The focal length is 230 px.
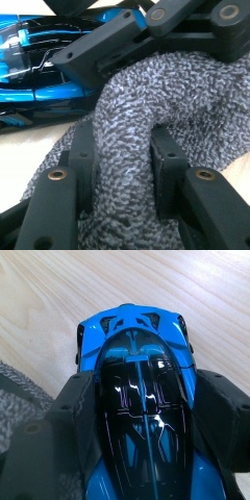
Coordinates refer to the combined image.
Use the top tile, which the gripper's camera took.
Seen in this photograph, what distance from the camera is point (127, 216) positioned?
0.062 meters

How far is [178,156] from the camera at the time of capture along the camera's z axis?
6.7 centimetres

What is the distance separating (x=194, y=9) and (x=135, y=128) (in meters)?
0.046

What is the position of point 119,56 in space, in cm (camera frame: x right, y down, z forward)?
(-0.2, -2.7, 9.0)

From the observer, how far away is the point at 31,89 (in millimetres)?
103

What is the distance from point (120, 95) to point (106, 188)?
0.030 metres

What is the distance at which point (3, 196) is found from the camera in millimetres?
101

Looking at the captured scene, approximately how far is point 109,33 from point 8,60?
5.4 centimetres

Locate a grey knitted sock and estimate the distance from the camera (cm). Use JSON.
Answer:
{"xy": [200, 99], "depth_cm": 8.0}

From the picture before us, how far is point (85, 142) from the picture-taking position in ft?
0.251

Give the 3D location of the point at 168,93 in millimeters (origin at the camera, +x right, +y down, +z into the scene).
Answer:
(14, -11, 78)

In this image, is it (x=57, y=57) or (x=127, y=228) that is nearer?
(x=127, y=228)

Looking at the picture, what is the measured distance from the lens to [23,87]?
102 millimetres

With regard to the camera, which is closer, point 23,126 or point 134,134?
point 134,134

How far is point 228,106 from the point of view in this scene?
8.1 centimetres

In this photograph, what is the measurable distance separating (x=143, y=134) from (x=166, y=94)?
16mm

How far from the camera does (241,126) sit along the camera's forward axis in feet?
0.273
